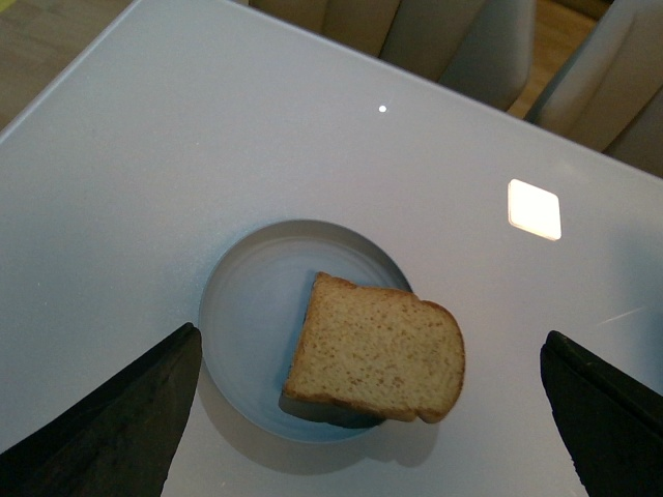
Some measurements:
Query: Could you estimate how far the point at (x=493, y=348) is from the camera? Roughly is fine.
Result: Measured from the camera, the point at (x=493, y=348) is 0.41 meters away.
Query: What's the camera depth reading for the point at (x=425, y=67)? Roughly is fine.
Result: By my estimate, the point at (x=425, y=67) is 0.76 meters from the camera.
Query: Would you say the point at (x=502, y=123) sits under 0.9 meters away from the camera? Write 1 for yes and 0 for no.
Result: 1
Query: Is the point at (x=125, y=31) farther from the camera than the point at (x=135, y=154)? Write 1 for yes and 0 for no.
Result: 1
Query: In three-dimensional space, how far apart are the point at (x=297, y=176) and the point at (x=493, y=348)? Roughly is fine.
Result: The estimated distance from the point at (x=493, y=348) to the point at (x=297, y=176) is 0.27 meters.
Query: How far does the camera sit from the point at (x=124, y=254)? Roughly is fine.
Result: In camera coordinates, the point at (x=124, y=254) has a depth of 0.36 meters.
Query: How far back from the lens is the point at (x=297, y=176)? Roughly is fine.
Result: The point at (x=297, y=176) is at a depth of 0.46 meters.
